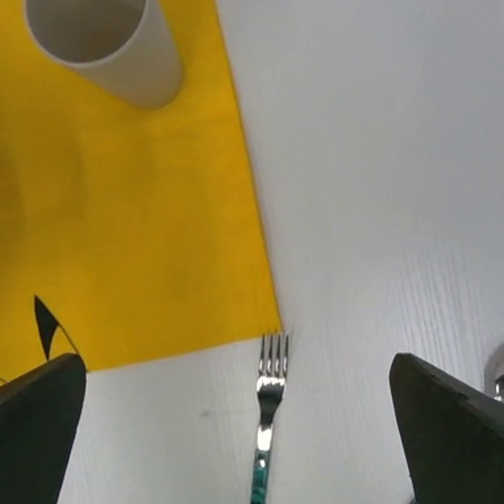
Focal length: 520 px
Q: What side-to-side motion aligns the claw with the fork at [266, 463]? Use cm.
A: 1.9 centimetres right
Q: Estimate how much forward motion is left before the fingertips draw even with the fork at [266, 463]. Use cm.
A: About 8.8 centimetres
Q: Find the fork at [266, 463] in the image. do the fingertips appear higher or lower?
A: Higher
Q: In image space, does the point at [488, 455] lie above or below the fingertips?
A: Below
